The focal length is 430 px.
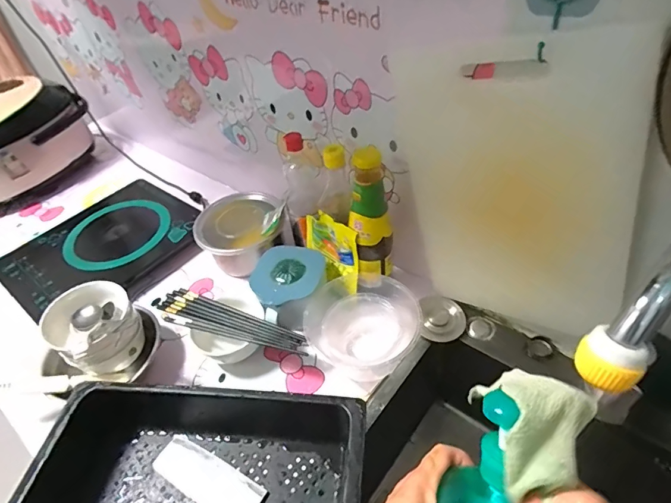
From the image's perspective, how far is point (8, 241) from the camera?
105.5 cm

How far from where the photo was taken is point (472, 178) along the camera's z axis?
0.569 m

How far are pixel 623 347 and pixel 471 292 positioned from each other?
0.320 m

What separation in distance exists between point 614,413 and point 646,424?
6.2 centimetres

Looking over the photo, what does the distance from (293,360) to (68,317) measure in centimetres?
34.4

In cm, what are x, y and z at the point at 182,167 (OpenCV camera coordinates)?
(-43.7, -24.1, 122.0)

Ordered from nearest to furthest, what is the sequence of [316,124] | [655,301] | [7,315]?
[655,301], [316,124], [7,315]

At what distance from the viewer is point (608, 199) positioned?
0.458 metres

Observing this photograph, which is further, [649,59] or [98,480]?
[98,480]

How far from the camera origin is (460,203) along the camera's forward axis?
23.44 inches

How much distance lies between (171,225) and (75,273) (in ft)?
0.614

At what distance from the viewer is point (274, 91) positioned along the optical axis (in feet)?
2.330

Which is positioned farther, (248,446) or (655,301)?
(248,446)

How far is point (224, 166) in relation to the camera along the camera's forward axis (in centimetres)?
127.0

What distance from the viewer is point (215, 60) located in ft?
2.474

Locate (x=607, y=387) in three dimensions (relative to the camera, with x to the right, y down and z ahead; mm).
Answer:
(210, 105, 329)

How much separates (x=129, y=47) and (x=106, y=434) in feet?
2.839

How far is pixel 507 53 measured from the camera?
0.428m

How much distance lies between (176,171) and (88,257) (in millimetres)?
476

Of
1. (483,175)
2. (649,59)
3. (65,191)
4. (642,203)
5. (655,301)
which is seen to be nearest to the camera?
(655,301)

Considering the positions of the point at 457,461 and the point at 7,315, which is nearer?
the point at 457,461

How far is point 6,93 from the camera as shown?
0.959 metres

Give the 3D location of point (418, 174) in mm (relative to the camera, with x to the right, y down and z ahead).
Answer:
(116, -107, 594)
